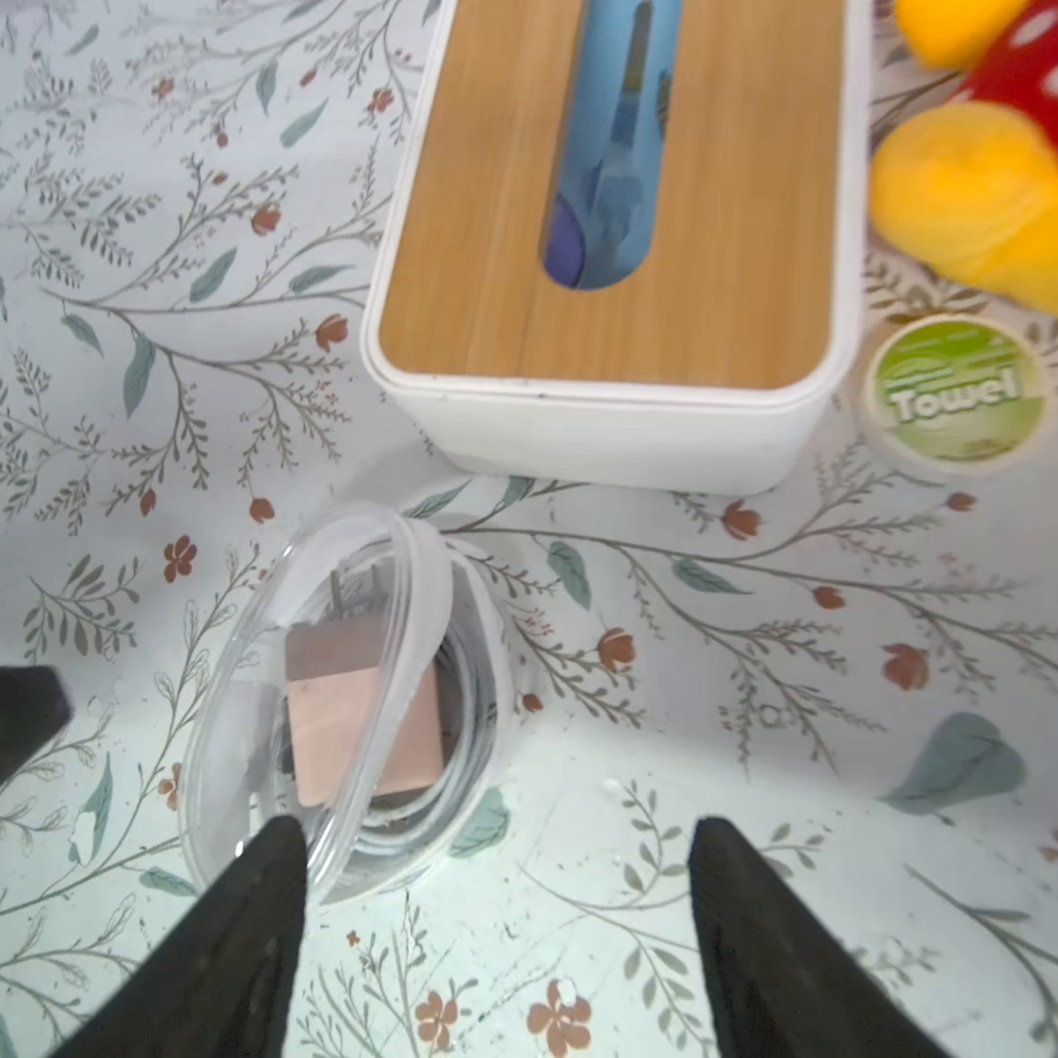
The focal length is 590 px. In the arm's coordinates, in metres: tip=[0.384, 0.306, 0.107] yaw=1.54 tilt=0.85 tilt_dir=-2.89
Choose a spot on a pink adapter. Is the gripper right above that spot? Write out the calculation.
Pink adapter: at (362, 725)
Spot straight below the gripper: (588, 807)
Error right in the picture ≈ -0.053 m
Error up in the picture ≈ 0.019 m
Picture right, in the arm's axes = (cos(yaw), sin(yaw)) = (cos(1.54), sin(1.54)) = (0.031, 1.000)
Picture up, in the arm's axes = (-sin(yaw), cos(yaw)) = (-1.000, 0.031)
Move = error right × picture right + error up × picture up = -0.053 × (0.031, 1.000) + 0.019 × (-1.000, 0.031) = (-0.021, -0.052) m
Goal = tip + move = (0.384, 0.306) + (-0.021, -0.052) = (0.363, 0.254) m
Length of the move = √((-0.021)² + (-0.052)²) = 0.056 m
Lined up (within 0.02 m)? 0.056 ≥ 0.02, so no
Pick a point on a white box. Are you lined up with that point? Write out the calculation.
White box: at (614, 429)
Spot straight below the gripper: (588, 807)
Error right in the picture ≈ 0.018 m
Error up in the picture ≈ 0.088 m
Picture right, in the arm's axes = (cos(yaw), sin(yaw)) = (cos(1.54), sin(1.54)) = (0.031, 1.000)
Picture up, in the arm's axes = (-sin(yaw), cos(yaw)) = (-1.000, 0.031)
Move = error right × picture right + error up × picture up = 0.018 × (0.031, 1.000) + 0.088 × (-1.000, 0.031) = (-0.087, 0.021) m
Goal = tip + move = (0.384, 0.306) + (-0.087, 0.021) = (0.297, 0.327) m
Length of the move = √((-0.087)² + 0.021²) = 0.089 m
Lined up (within 0.02 m)? 0.089 ≥ 0.02, so no
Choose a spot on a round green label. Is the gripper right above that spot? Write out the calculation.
Round green label: at (953, 394)
Spot straight below the gripper: (588, 807)
Error right in the picture ≈ 0.110 m
Error up in the picture ≈ 0.104 m
Picture right, in the arm's axes = (cos(yaw), sin(yaw)) = (cos(1.54), sin(1.54)) = (0.031, 1.000)
Picture up, in the arm's axes = (-sin(yaw), cos(yaw)) = (-1.000, 0.031)
Move = error right × picture right + error up × picture up = 0.110 × (0.031, 1.000) + 0.104 × (-1.000, 0.031) = (-0.101, 0.113) m
Goal = tip + move = (0.384, 0.306) + (-0.101, 0.113) = (0.283, 0.419) m
Length of the move = √((-0.101)² + 0.113²) = 0.152 m
Lined up (within 0.02 m)? 0.152 ≥ 0.02, so no
